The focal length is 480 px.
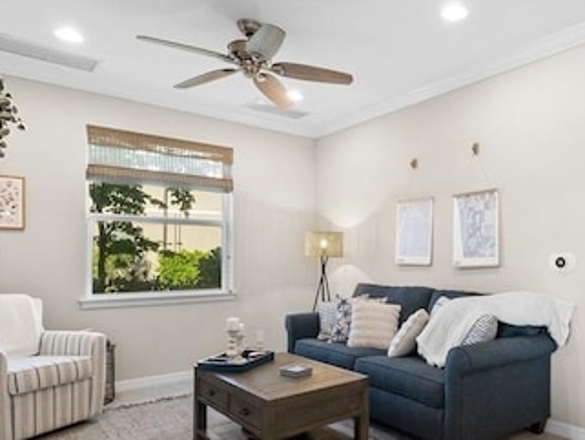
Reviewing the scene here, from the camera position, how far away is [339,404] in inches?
104

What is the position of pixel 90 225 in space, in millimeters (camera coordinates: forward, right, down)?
(4783, -1676, 78)

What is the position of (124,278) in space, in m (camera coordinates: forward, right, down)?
(4.91, -1.46, 0.56)

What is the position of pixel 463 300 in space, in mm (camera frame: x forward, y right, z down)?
(3193, 1203, 563)

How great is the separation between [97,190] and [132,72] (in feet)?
3.59

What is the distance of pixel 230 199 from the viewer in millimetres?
5374

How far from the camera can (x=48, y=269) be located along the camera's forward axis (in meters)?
4.53

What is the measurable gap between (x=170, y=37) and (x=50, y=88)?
4.73 ft

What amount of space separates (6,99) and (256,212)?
138 inches

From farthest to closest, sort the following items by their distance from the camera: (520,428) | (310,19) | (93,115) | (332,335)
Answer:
(93,115)
(332,335)
(310,19)
(520,428)

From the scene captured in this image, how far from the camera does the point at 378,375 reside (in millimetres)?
3120

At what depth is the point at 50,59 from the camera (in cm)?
439

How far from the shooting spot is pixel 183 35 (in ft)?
12.2

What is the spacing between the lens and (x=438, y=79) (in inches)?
160

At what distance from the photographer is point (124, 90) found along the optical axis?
4.89 metres

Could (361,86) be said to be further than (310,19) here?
Yes

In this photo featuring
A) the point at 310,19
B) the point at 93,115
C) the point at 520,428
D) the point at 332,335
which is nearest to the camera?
the point at 520,428

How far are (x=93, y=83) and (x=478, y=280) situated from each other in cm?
367

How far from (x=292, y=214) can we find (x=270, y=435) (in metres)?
3.53

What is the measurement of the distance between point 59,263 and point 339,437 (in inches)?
111

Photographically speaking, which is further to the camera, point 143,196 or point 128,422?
point 143,196

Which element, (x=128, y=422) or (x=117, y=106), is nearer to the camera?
(x=128, y=422)

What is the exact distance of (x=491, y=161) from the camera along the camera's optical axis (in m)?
3.60
